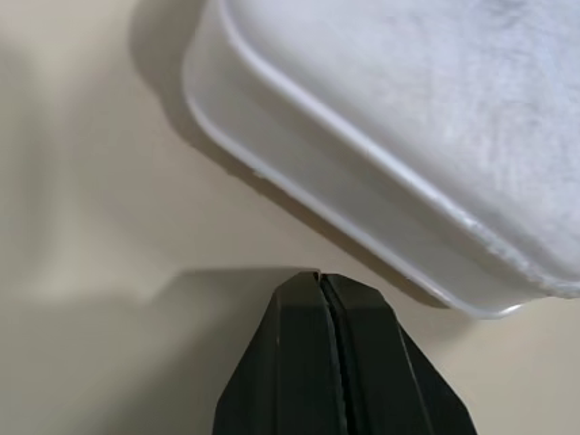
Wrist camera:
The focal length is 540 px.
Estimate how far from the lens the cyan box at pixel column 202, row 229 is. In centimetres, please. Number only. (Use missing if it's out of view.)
missing
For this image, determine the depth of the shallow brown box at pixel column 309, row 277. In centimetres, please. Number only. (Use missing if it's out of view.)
missing
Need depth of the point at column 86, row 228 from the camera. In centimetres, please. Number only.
8.6
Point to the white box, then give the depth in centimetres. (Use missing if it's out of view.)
column 458, row 105, 7.6 centimeters
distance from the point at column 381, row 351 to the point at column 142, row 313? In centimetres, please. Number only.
4.0
